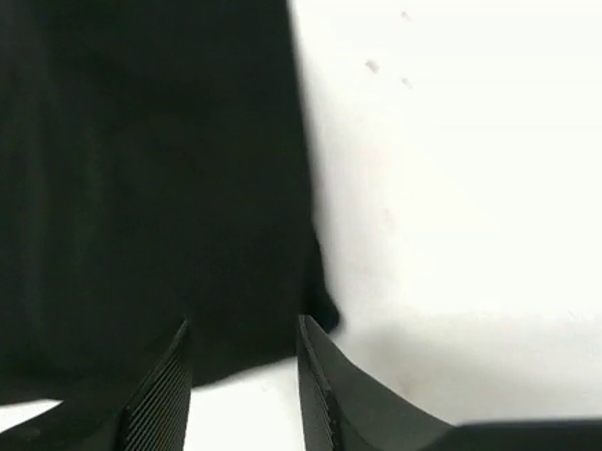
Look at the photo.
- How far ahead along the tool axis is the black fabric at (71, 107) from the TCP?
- approx. 16.1 cm
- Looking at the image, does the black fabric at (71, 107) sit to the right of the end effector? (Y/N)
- N
